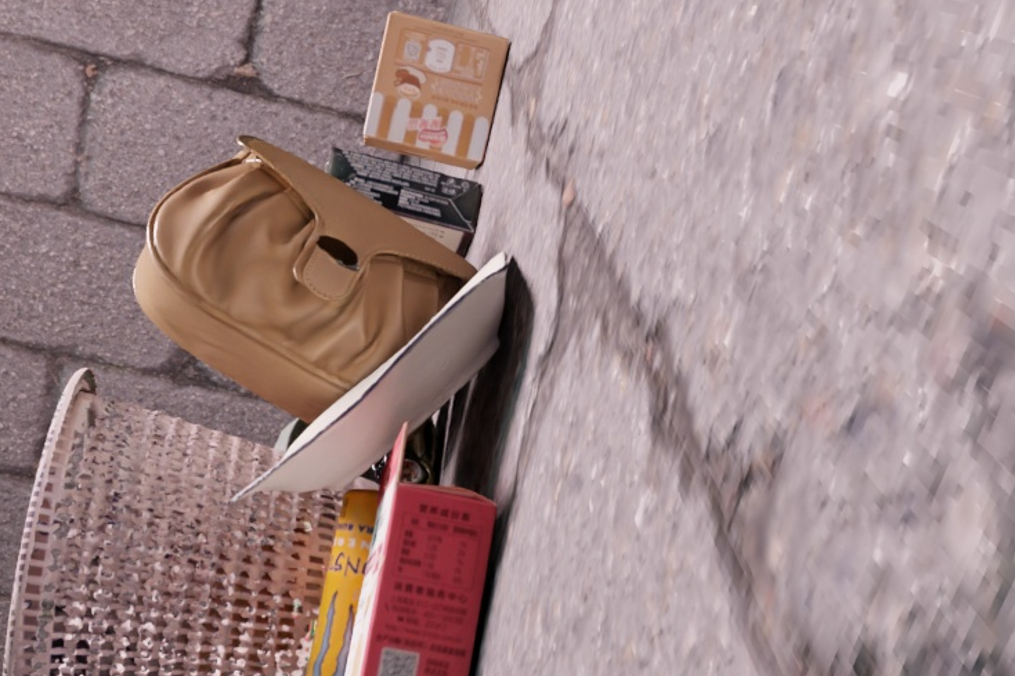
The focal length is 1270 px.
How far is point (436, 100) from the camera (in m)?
0.943
